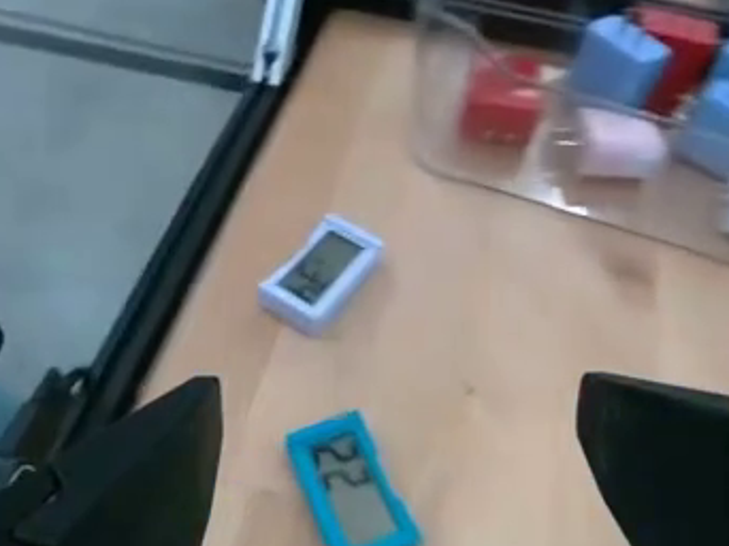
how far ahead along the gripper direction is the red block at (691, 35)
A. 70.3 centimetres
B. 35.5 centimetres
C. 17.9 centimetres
B

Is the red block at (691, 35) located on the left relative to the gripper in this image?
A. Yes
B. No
B

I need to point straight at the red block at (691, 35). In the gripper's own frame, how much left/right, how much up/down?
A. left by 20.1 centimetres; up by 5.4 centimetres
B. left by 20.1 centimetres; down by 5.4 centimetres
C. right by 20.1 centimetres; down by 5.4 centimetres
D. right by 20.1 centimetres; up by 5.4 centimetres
D

